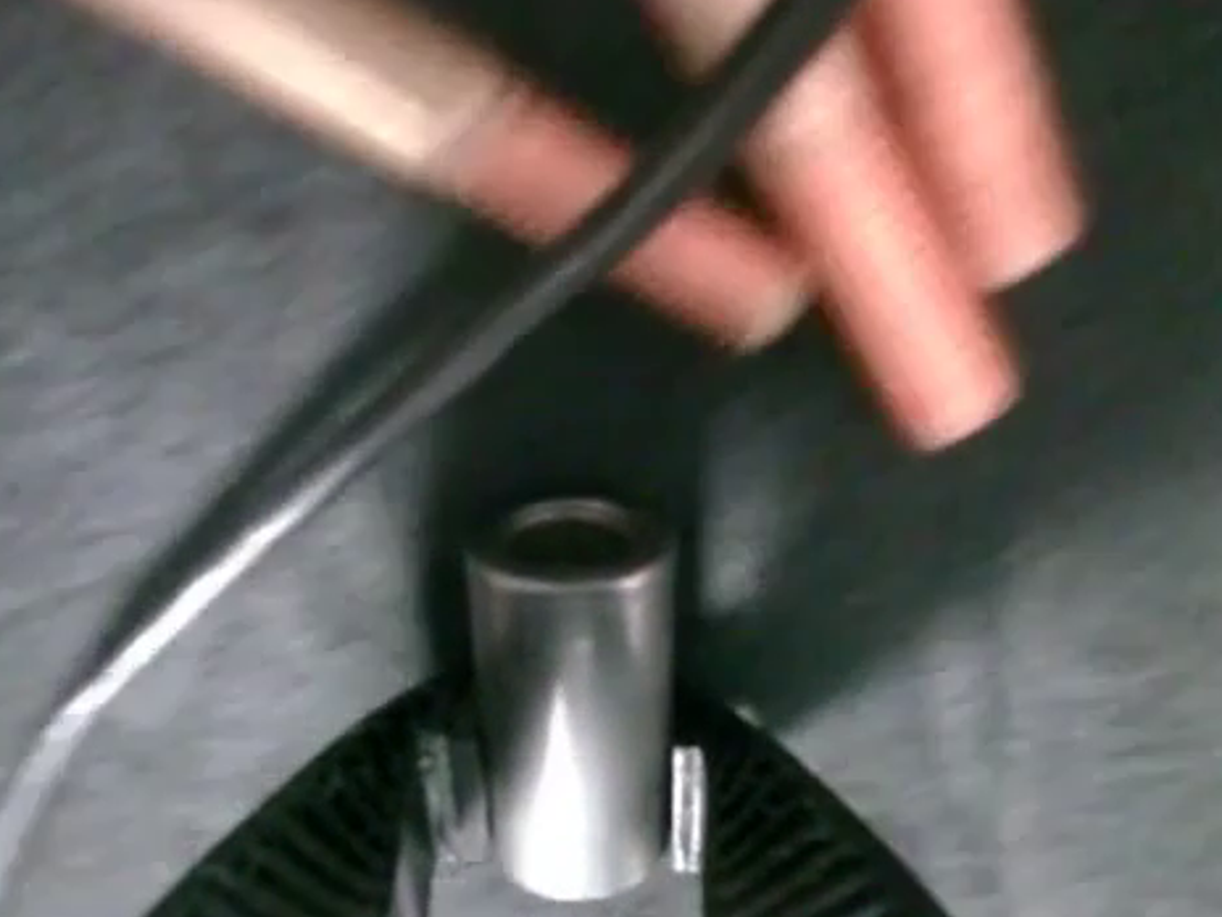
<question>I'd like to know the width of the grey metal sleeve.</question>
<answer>1.9 centimetres</answer>
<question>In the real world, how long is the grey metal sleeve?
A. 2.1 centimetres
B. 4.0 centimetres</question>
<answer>B</answer>
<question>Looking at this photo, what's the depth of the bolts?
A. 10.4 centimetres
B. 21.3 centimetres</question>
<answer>A</answer>
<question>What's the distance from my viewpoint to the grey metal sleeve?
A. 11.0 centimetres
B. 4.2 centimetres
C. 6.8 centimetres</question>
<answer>A</answer>
